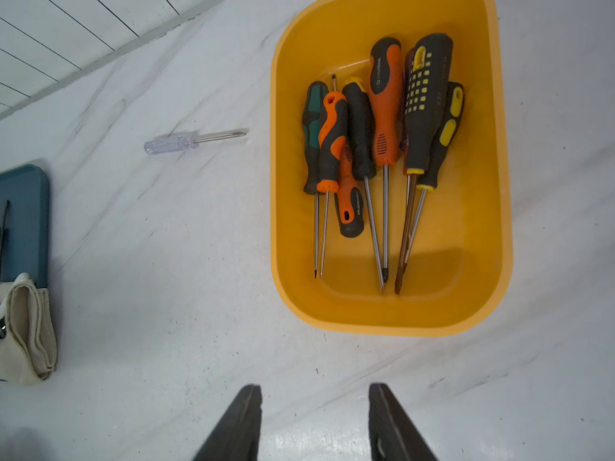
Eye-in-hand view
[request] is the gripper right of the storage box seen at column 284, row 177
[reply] Yes.
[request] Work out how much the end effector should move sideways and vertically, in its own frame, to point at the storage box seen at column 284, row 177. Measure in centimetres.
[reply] Go 2.7 centimetres to the left and 3.1 centimetres up.
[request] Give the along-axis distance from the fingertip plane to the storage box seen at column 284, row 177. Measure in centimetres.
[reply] I'd say 16.9 centimetres.
